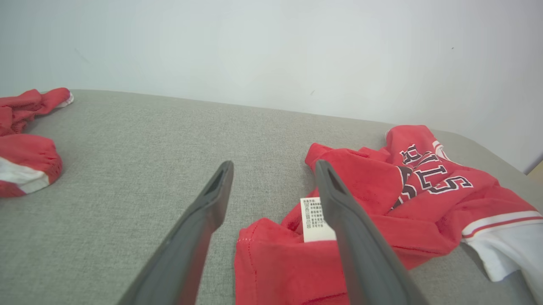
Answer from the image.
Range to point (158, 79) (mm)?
~510 mm
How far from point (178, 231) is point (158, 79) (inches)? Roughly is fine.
~22 in
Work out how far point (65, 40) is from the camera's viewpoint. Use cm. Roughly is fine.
~43 cm
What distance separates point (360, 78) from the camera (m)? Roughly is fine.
~0.58 m
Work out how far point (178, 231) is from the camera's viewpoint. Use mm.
~70 mm
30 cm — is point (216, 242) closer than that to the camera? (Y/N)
Y
